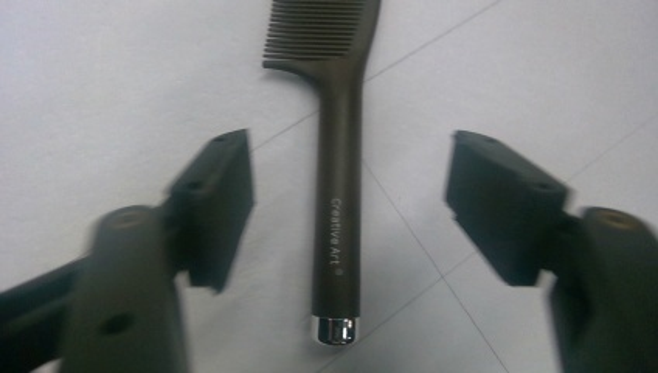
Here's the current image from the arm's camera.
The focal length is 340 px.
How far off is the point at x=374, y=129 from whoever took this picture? 15.5 cm
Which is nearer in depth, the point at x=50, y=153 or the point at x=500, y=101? The point at x=50, y=153
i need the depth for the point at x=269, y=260 14.2 cm
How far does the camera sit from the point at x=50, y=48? 14.7 cm
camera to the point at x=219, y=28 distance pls 15.5 cm
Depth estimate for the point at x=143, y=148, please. 14.4 cm
